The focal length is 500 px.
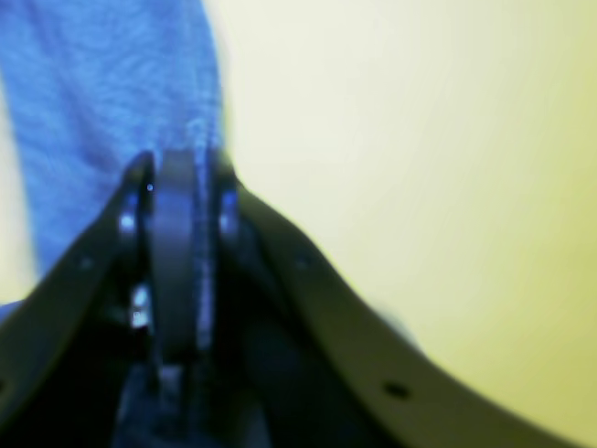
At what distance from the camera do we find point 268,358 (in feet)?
0.297

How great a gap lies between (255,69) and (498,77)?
0.081 m

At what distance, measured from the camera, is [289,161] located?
16.7cm

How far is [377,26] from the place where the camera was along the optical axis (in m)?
0.174

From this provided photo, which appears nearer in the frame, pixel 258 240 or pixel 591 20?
pixel 258 240

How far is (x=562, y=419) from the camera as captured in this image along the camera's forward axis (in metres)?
0.171

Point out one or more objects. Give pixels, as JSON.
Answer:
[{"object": "shirt", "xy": [92, 46]}]

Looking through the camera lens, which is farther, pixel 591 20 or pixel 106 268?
pixel 591 20

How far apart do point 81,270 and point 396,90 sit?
0.126 metres

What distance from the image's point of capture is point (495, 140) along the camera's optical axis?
0.575 feet

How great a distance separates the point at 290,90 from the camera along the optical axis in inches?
6.65

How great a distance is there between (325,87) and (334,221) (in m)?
0.045

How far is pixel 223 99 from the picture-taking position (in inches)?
6.56

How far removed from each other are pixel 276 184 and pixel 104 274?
0.298 ft

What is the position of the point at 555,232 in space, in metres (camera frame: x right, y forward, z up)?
(0.081, 0.176, -0.003)

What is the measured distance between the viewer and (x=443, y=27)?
0.580 ft

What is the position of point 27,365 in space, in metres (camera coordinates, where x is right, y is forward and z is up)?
(-0.034, 0.060, -0.018)
